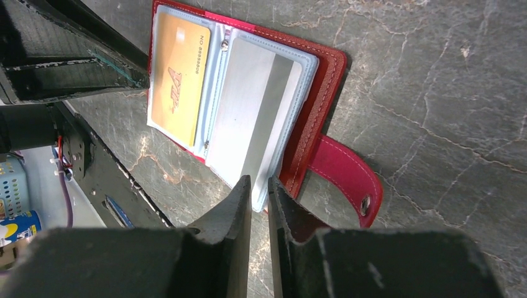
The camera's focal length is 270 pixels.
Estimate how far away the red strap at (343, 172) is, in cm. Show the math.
Actual size ~ 4.4 cm
Edge pixels: (317, 143), (377, 211)
Apparent size = sqrt((377 - 317)**2 + (211 - 143)**2) = 91 px
Distance = focal length * actual size / apparent size = 270 * 4.4 / 91 = 13.1 cm
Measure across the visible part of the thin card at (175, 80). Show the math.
Actual size ~ 8.4 cm
Edge pixels: (167, 131), (185, 20)
Apparent size = sqrt((185 - 167)**2 + (131 - 20)**2) = 112 px
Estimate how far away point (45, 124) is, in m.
0.368
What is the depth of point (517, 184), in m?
0.098
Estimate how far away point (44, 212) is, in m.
0.609
